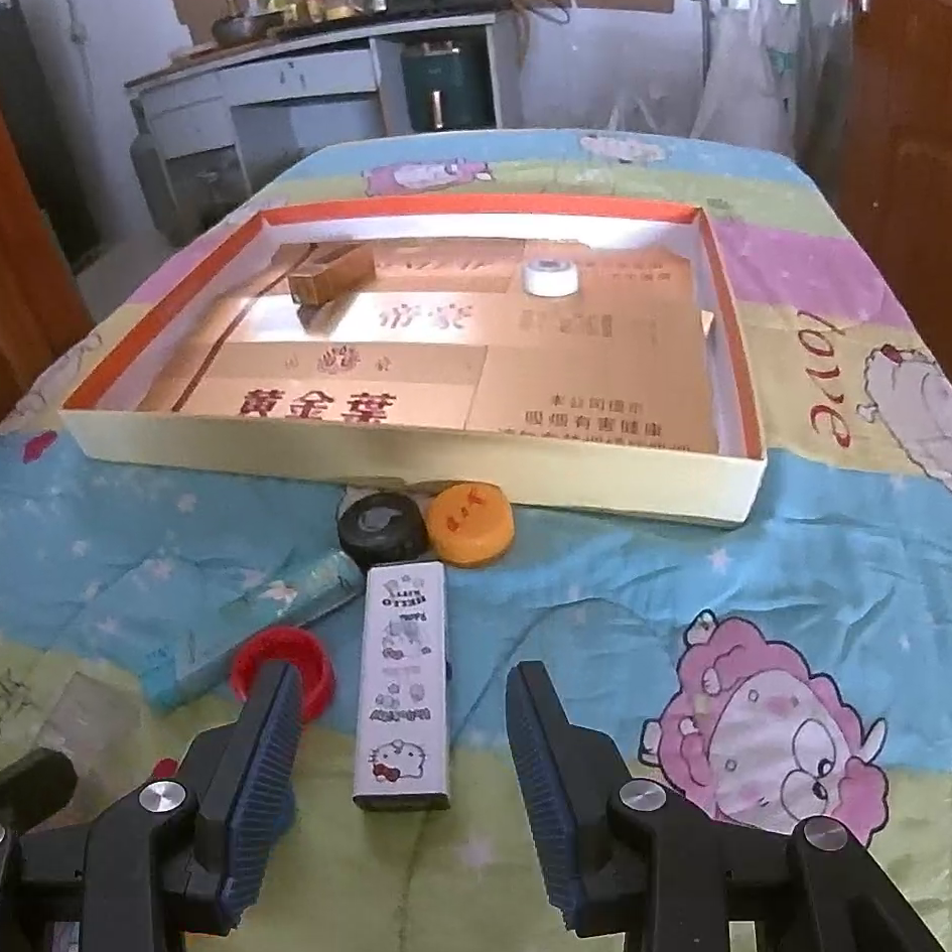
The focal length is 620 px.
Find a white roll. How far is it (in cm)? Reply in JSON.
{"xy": [546, 278], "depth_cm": 29.8}
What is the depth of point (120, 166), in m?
2.28
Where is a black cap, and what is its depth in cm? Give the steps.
Pixel: (383, 528)
Edge pixels: (338, 537), (423, 520)
Apparent size = √((423 - 338)² + (537 - 520)²) = 87 px
Actual size ≈ 2.9 cm
Distance from the camera = focal length × actual size / apparent size = 620 × 2.9 / 87 = 20.7 cm
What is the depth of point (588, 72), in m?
1.57
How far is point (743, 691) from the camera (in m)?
0.16
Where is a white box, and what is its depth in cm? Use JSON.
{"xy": [400, 756], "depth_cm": 15.6}
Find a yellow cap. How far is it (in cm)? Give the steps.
Pixel: (467, 519)
Edge pixels: (426, 524), (513, 524)
Apparent size = 513 - 426 = 87 px
Actual size ≈ 2.9 cm
Distance from the camera = focal length × actual size / apparent size = 620 × 2.9 / 87 = 20.7 cm
